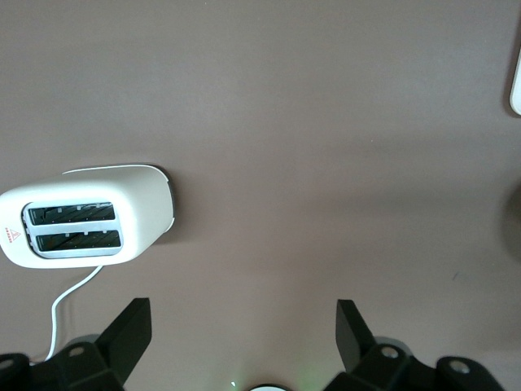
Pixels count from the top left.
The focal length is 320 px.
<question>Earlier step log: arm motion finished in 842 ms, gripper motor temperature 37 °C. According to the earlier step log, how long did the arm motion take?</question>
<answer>The arm motion took 842 ms.</answer>
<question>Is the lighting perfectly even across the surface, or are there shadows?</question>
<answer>The lighting is uneven, with soft shadows on the surface.</answer>
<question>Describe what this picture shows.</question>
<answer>A white two-slot toaster with a white cord sits on a plain greyish-brown surface, with two black gripper fingers at the bottom edge.</answer>
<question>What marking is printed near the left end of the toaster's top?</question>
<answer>A small red warning triangle with text</answer>
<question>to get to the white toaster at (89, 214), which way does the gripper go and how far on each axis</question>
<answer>10 inches left, 0 inches up, 13 inches forward.</answer>
